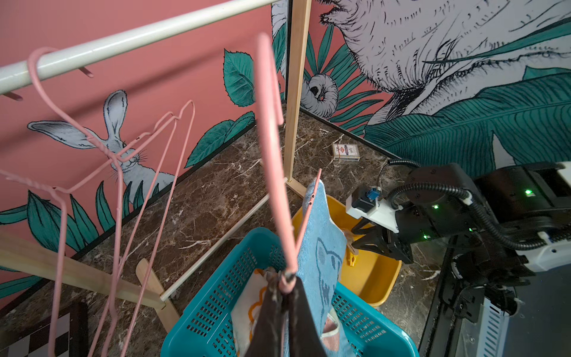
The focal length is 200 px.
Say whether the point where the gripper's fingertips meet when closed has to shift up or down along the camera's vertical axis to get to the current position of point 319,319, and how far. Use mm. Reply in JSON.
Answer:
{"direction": "down", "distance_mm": 70}

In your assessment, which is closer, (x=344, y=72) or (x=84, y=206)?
(x=84, y=206)

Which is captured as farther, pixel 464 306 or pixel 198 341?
pixel 464 306

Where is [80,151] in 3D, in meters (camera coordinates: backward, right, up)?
(-0.432, -0.435, 0.044)

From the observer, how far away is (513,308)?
443 mm

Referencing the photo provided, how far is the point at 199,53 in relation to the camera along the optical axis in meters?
0.540

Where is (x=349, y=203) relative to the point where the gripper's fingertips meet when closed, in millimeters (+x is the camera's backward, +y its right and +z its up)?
(-251, 120, 2)

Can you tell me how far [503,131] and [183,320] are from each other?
0.859 meters

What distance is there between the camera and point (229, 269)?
0.390 m

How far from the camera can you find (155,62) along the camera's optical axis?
47.0 cm

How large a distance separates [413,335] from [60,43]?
0.846 m

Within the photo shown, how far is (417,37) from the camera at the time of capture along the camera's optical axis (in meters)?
0.543

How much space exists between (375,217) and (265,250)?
242 millimetres

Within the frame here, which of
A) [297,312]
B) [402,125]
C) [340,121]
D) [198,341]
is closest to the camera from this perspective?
[297,312]

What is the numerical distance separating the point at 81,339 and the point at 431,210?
66.2cm

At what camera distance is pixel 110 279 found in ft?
0.960

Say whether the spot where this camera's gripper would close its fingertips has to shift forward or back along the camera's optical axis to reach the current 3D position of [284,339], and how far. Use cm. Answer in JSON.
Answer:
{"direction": "back", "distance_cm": 2.7}

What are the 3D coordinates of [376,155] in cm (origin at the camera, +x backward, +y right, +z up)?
(-71.1, 34.2, 6.0)

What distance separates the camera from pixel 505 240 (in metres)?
0.244

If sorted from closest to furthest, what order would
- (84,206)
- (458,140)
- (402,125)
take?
(84,206) → (458,140) → (402,125)

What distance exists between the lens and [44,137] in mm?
379

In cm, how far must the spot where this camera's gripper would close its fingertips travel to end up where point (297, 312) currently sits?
2.5

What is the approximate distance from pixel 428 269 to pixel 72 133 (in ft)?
2.792

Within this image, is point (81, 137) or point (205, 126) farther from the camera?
point (205, 126)

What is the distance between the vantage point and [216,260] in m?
0.493

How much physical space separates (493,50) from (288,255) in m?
0.699

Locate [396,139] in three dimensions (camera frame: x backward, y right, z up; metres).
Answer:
(-0.736, 0.429, 0.118)
